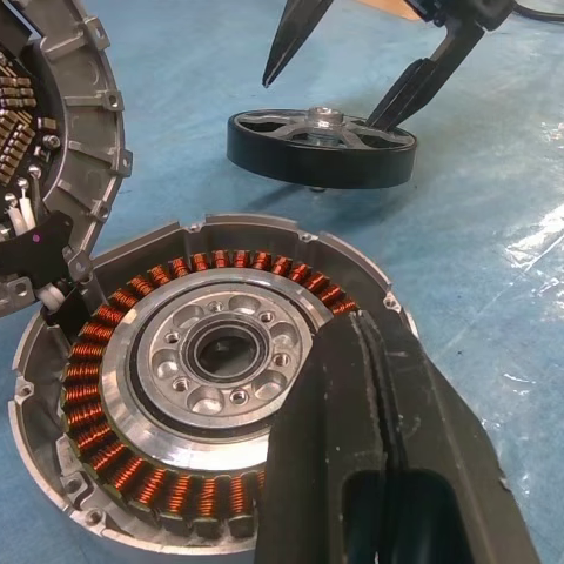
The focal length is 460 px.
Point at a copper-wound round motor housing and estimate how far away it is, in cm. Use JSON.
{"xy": [143, 414], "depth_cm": 10.3}
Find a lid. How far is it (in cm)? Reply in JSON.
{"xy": [26, 128], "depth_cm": 11.0}
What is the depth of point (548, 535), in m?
0.121
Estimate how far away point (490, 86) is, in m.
0.314
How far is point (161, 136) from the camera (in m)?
0.241
